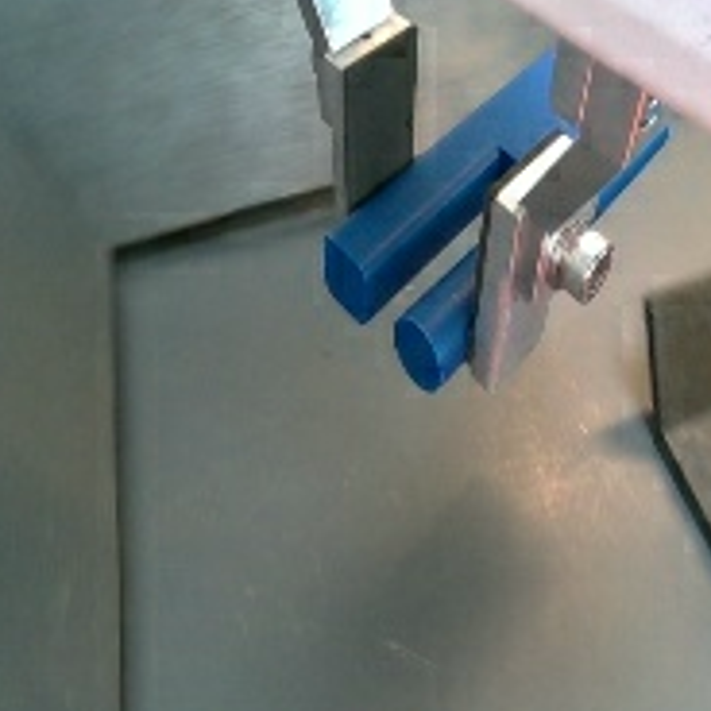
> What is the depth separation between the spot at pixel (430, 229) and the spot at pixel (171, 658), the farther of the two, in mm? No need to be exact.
The spot at pixel (171, 658) is 47mm farther back.
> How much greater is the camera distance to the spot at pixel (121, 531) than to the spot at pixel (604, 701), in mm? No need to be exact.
It's 44mm deeper.
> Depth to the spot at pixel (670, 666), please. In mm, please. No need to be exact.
189mm from the camera.
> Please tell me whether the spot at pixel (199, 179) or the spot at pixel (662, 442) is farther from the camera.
It's the spot at pixel (199, 179).
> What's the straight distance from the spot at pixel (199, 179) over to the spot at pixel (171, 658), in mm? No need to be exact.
I'd say 168mm.
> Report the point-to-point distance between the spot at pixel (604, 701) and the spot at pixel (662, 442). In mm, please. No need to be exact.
Just about 83mm.
